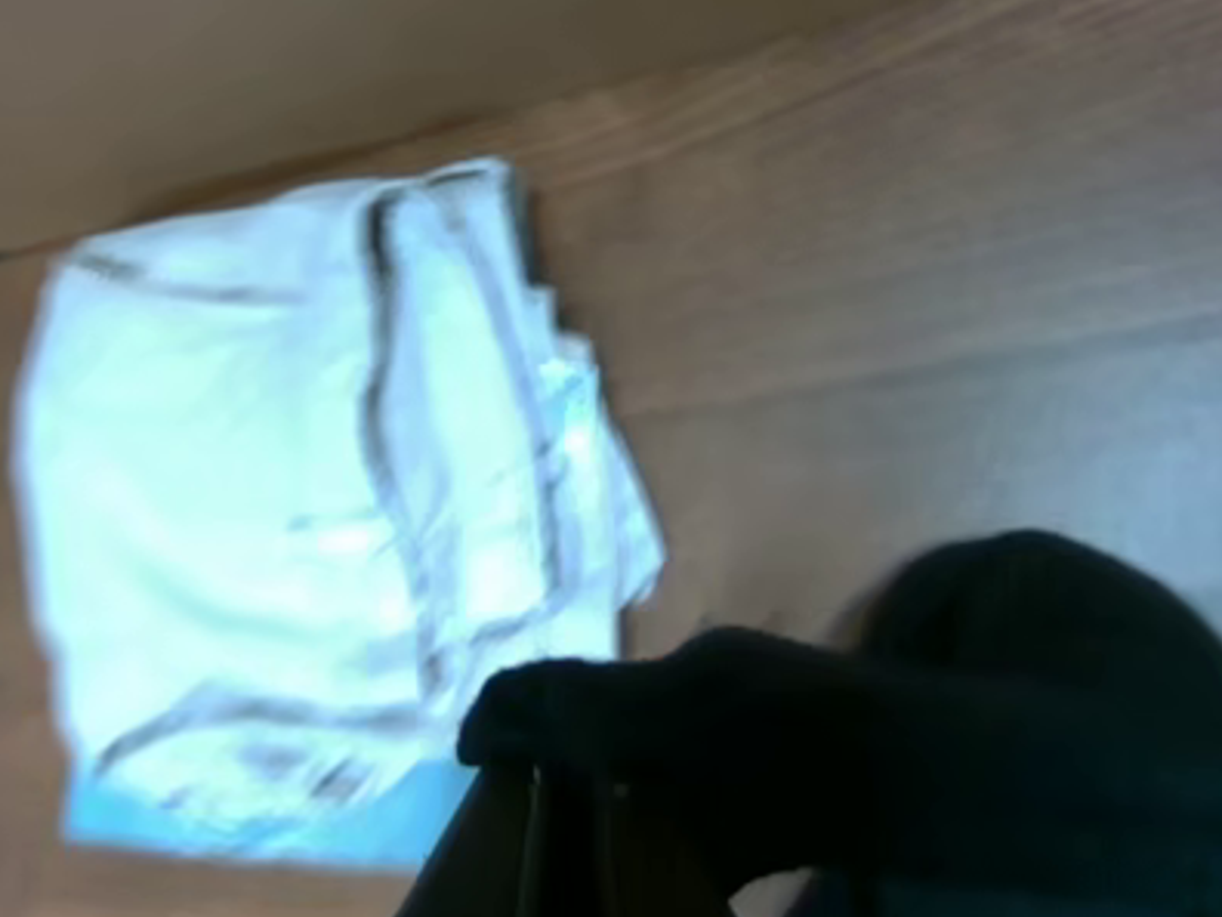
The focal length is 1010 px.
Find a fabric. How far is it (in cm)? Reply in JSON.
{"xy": [334, 507], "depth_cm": 41.5}
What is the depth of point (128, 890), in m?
0.50
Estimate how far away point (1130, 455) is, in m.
0.38
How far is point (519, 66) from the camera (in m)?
0.45
